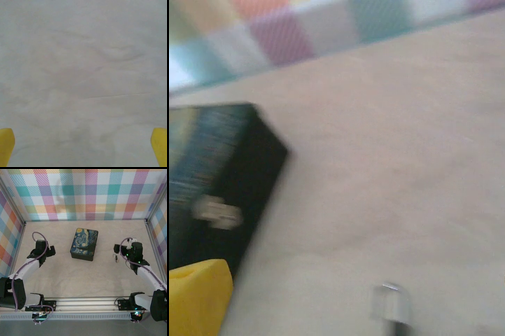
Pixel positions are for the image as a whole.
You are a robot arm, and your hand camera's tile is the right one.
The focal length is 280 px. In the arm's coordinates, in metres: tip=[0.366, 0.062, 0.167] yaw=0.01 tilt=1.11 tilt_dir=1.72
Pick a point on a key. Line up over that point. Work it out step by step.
Key: pixel (389, 304)
Where the gripper would land: (421, 325)
Offset right in the picture ≈ -0.024 m
Offset up in the picture ≈ 0.016 m
Picture right, in the arm's axes = (cos(yaw), sin(yaw)) = (cos(0.01), sin(0.01)) = (1.000, 0.010)
Picture up, in the arm's axes = (-sin(yaw), cos(yaw)) = (-0.010, 1.000)
Move = offset right · picture right + offset up · picture up = -0.024 · (1.000, 0.010) + 0.016 · (-0.010, 1.000) = (-0.024, 0.016) m
Target = tip + move = (0.366, 0.062) + (-0.024, 0.016) = (0.342, 0.078) m
Length of the move = √((-0.024)² + 0.016²) = 0.029 m
Lined up already (within 0.02 m)? 0.029 ≥ 0.02, so no
